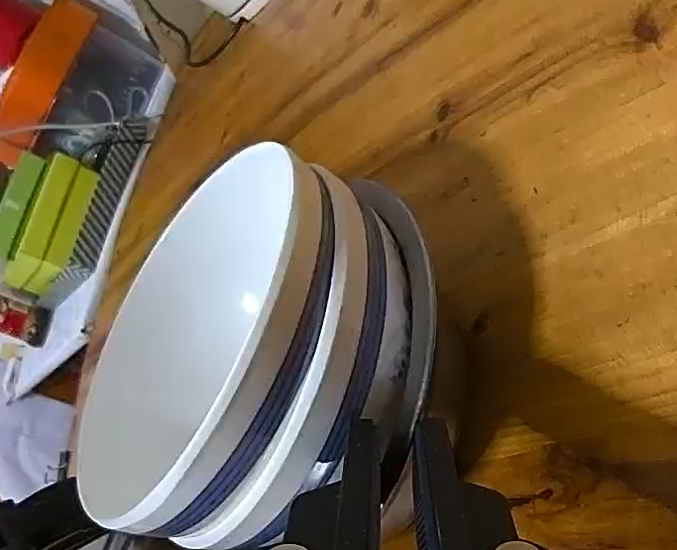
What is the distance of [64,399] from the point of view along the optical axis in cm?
130.3

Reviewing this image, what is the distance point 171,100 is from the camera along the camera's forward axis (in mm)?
714

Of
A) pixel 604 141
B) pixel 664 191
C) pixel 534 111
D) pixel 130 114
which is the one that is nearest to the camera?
pixel 664 191

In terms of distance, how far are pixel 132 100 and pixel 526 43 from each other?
80.1cm

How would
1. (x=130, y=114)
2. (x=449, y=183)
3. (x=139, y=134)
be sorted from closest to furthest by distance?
(x=449, y=183)
(x=139, y=134)
(x=130, y=114)

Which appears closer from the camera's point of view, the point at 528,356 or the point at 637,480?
the point at 637,480

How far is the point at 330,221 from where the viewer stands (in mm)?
136

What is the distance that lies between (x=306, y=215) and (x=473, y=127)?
10.6cm

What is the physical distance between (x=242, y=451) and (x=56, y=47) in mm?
859

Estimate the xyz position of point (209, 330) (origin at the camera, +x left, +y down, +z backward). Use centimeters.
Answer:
(4.2, 1.8, -19.5)

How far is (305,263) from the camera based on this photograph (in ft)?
0.414

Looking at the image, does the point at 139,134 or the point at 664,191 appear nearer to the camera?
the point at 664,191

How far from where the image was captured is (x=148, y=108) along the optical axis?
0.884m

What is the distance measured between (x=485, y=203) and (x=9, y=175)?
2.701ft

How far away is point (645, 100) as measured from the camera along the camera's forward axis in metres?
0.153

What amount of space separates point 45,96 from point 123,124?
134mm

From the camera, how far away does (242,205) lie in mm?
179

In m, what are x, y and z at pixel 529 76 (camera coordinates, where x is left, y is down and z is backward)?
(-0.066, -0.070, -0.198)

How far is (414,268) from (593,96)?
8.3 cm

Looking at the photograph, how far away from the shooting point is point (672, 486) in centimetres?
11.0

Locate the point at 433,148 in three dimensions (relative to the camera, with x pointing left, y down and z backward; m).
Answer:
(-0.036, -0.049, -0.230)

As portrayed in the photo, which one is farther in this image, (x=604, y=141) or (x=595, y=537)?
(x=604, y=141)

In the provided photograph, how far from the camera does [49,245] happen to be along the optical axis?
2.431 ft
